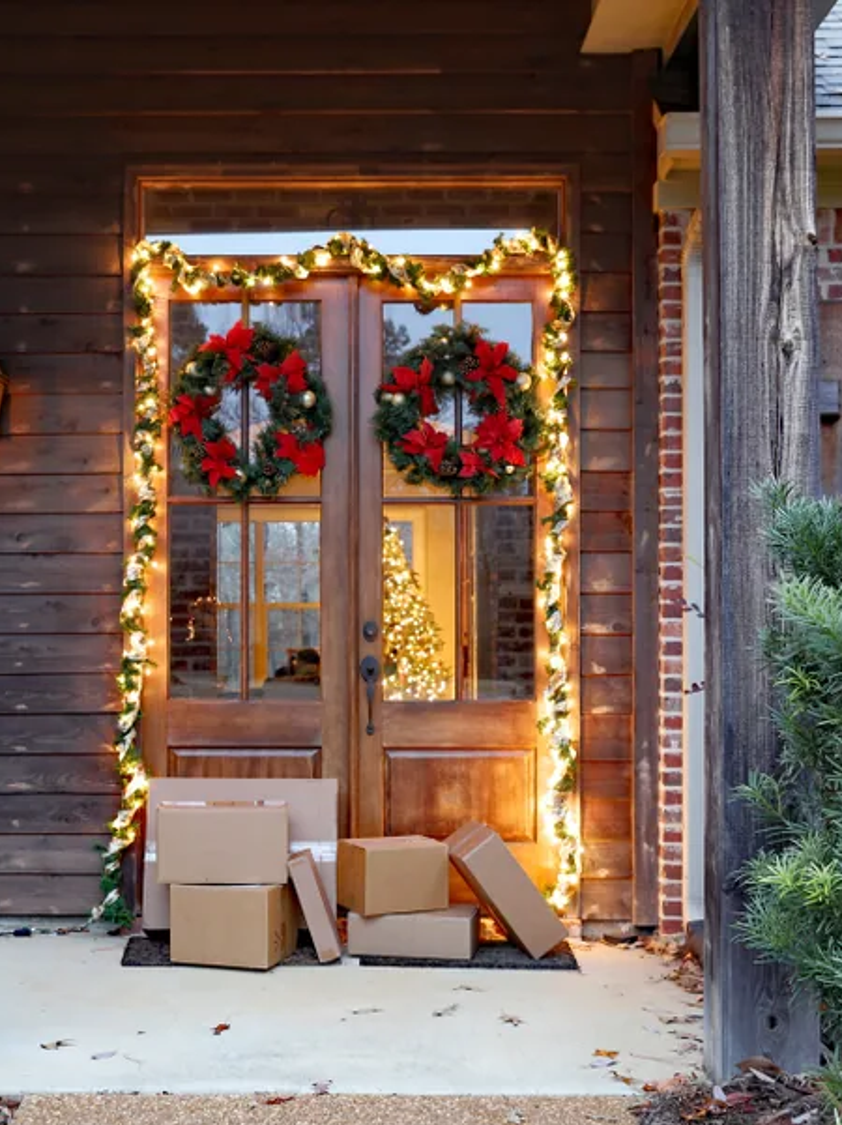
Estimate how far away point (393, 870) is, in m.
4.398
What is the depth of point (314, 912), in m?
4.371
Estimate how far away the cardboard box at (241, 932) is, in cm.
425.4
